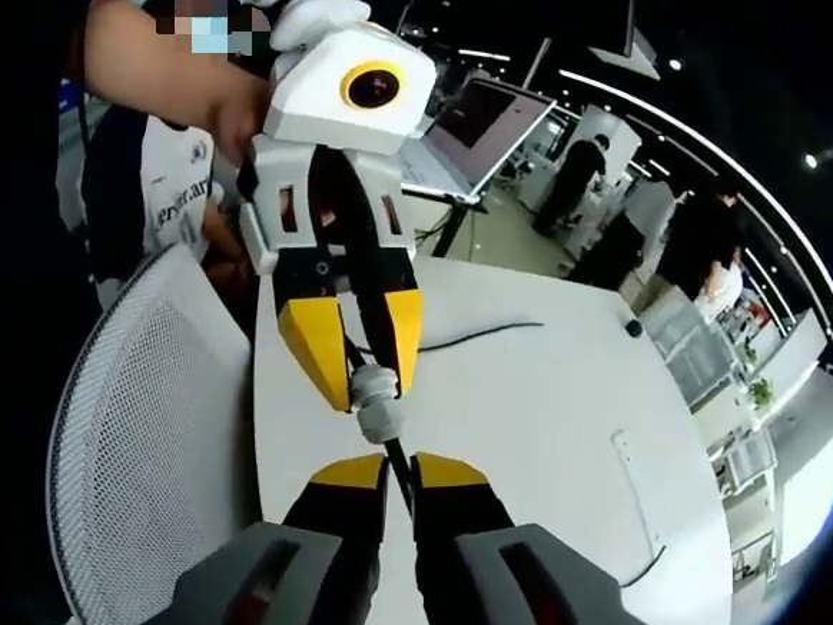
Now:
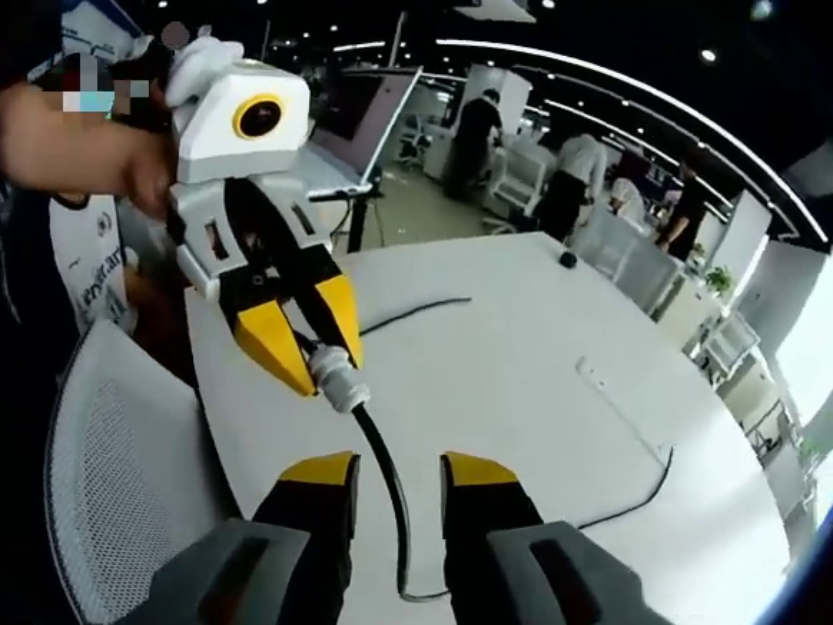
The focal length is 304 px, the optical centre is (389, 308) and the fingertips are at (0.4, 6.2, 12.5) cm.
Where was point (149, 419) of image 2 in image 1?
[197, 364]
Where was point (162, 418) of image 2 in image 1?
[211, 365]
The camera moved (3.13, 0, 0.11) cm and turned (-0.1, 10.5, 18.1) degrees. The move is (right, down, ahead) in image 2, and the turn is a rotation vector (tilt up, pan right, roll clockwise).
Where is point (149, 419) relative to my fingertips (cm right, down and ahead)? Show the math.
Same point in image 1: (197, 364)
Lens distortion: too large to triangulate
Depth by eye ~ 20.7 cm
Right of the camera ~ -22.9 cm
Down from the camera ~ 10.7 cm
Offset = (right, down, depth) - fingertips = (-22.9, 10.7, 20.7) - (0.4, 6.2, 12.5) = (-23.3, 4.5, 8.2) cm
Between the fingers? no
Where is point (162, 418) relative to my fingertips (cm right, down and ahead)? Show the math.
Same point in image 1: (211, 365)
Lens distortion: too large to triangulate
Depth by eye ~ 22.9 cm
Right of the camera ~ -23.1 cm
Down from the camera ~ 11.2 cm
Offset = (right, down, depth) - fingertips = (-23.1, 11.2, 22.9) - (0.4, 6.2, 12.5) = (-23.5, 5.0, 10.4) cm
Between the fingers? no
